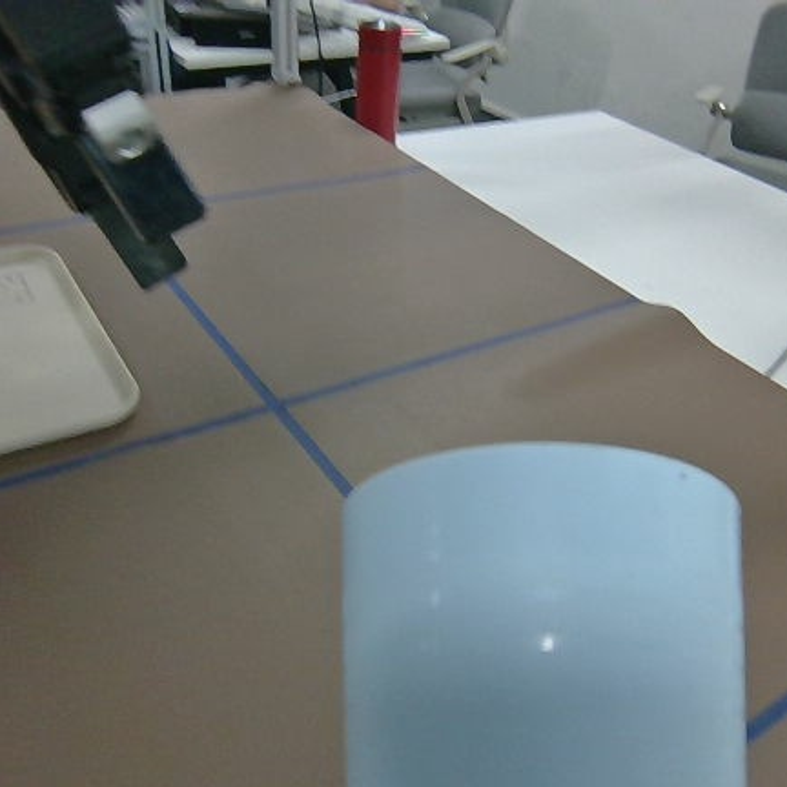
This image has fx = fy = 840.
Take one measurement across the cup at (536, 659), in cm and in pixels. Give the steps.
True size: about 6.1 cm
Edge pixels: (345, 661), (742, 657)
Apparent size = sqrt((742 - 345)^2 + (661 - 657)^2) = 397 px
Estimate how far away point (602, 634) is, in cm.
11.4
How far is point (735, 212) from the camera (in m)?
1.372
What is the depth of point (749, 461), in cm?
65.3
